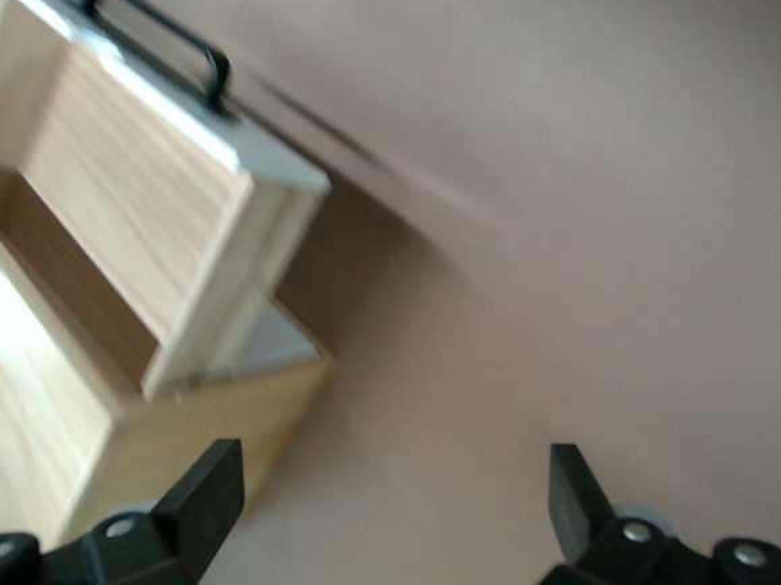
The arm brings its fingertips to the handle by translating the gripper 15.3 centimeters to the left, 18.4 centimeters up and 26.3 centimeters forward.
